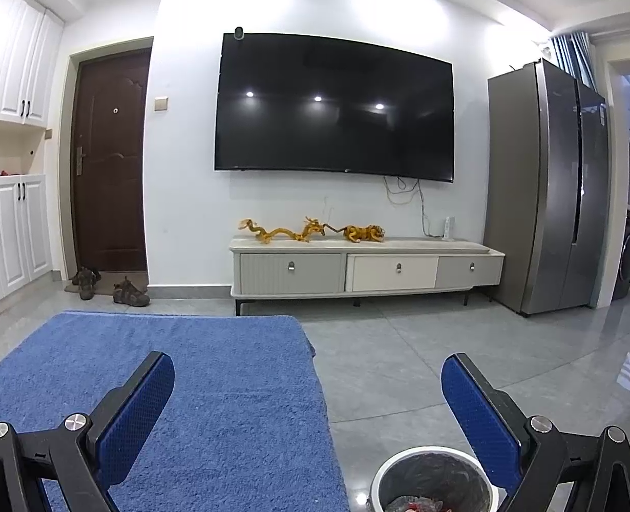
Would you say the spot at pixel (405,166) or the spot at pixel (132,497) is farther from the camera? The spot at pixel (405,166) is the farther one.
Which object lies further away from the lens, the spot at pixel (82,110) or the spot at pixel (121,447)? The spot at pixel (82,110) is the farther one.
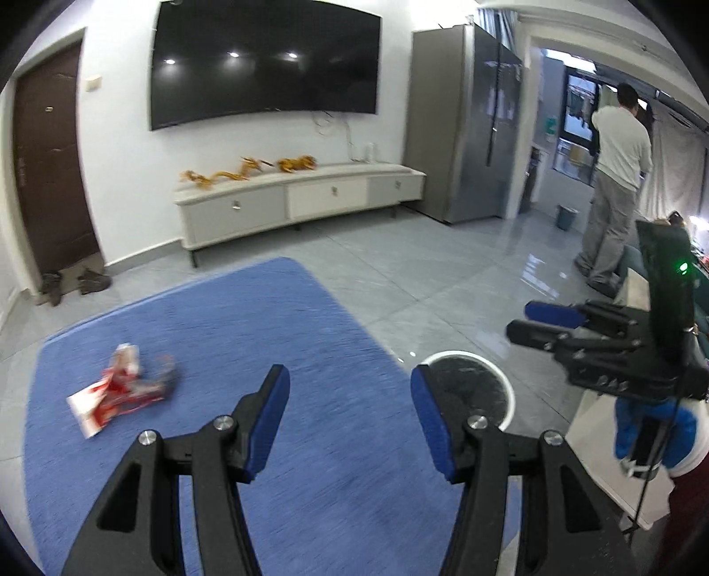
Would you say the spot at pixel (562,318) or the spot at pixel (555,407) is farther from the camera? The spot at pixel (555,407) is the farther one.
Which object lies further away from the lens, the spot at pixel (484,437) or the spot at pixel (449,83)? The spot at pixel (449,83) is the farther one.
